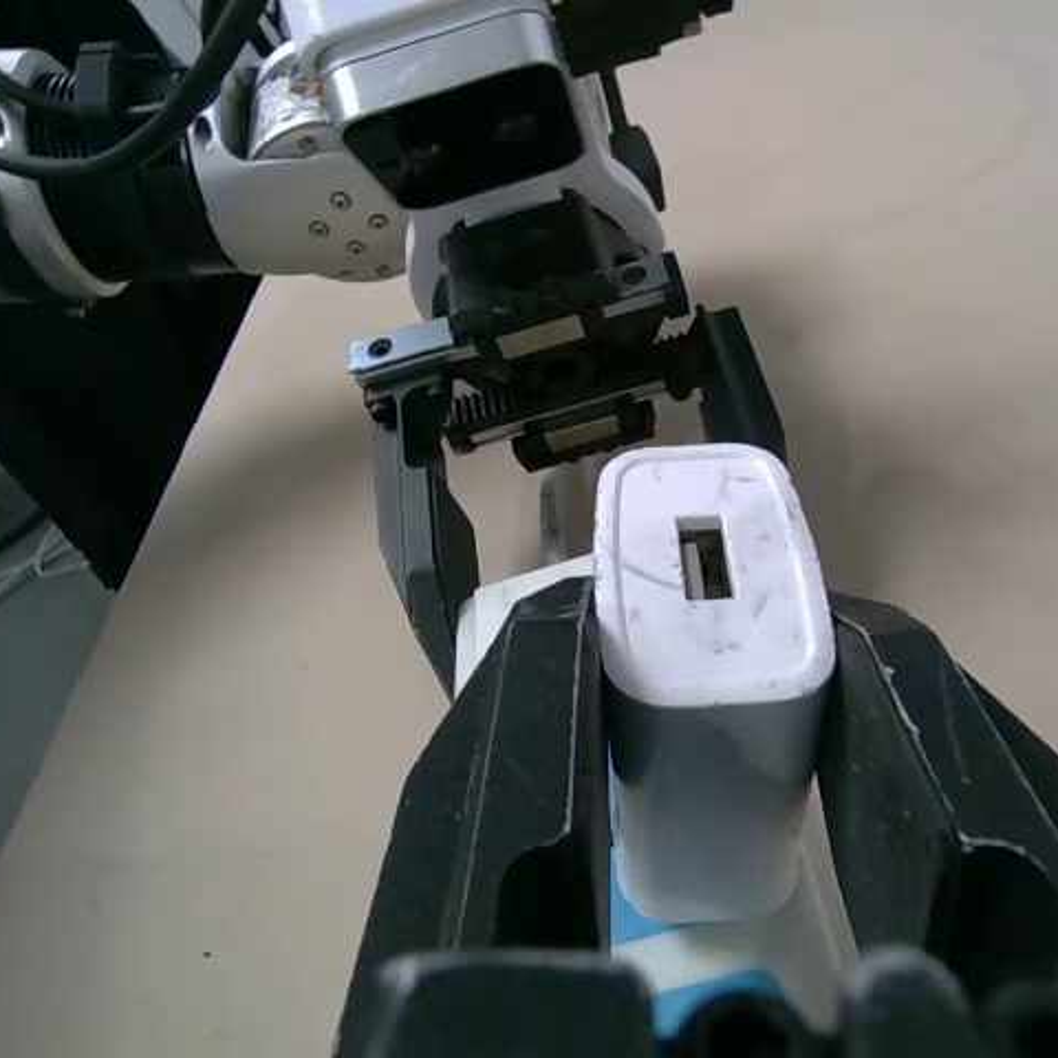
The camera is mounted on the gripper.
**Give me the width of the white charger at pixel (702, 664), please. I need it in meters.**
That'd be about 0.020 m.

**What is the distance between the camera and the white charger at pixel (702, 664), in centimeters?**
Close to 8.1 cm.

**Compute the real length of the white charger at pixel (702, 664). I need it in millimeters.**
Estimated 56 mm.

